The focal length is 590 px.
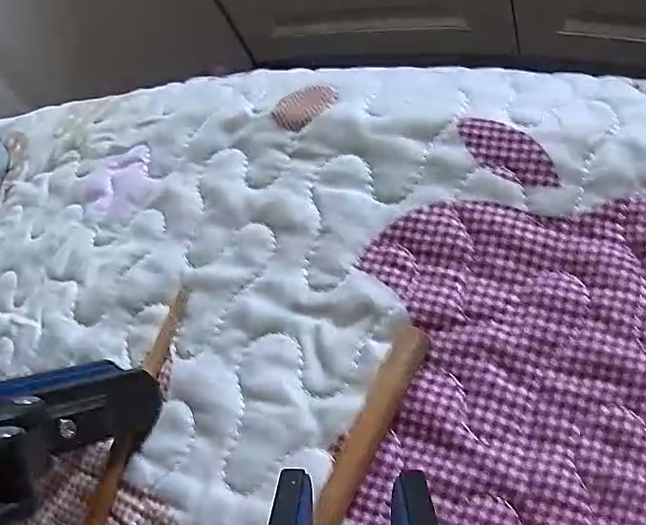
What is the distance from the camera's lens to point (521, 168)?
168 millimetres

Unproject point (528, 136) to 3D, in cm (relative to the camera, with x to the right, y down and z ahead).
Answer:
(6.2, -4.0, 17.0)

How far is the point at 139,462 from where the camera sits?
16.9 centimetres

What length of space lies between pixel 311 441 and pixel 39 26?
0.657 m

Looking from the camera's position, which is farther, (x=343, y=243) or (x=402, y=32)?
(x=402, y=32)

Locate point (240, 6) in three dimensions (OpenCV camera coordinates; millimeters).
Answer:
(-135, -422, 899)

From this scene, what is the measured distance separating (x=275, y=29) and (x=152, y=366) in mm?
854

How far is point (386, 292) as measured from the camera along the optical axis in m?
0.168

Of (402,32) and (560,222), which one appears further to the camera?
(402,32)

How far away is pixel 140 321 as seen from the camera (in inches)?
7.71

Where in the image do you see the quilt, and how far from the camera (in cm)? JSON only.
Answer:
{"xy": [575, 331], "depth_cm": 14.3}

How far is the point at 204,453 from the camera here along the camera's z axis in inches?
6.43

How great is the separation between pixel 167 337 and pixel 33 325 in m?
0.070

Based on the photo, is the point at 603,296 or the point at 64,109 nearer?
the point at 603,296

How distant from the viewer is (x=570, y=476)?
0.125 m

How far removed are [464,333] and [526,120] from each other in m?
0.073

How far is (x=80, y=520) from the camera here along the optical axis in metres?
0.166

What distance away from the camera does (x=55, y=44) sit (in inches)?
24.98
